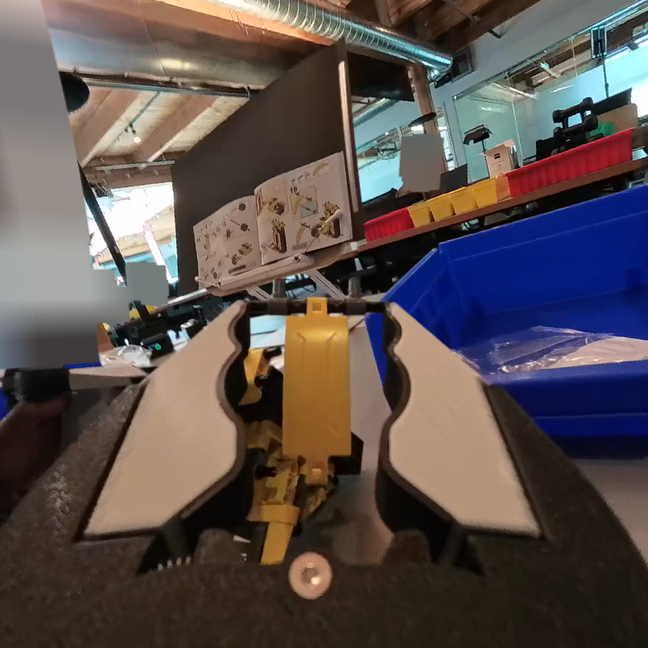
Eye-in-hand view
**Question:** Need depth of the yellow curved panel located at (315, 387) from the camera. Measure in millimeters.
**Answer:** The yellow curved panel located at (315, 387) sits about 130 mm away.

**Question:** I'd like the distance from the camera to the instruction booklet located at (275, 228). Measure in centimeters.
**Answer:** Depth: 59.0 cm.

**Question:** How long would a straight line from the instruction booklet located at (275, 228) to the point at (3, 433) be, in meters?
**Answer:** Roughly 0.421 m in a straight line.

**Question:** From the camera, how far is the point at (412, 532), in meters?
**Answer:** The point at (412, 532) sits about 0.059 m away.

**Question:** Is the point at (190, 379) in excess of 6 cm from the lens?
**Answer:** Yes.

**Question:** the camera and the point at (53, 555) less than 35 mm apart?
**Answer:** No.

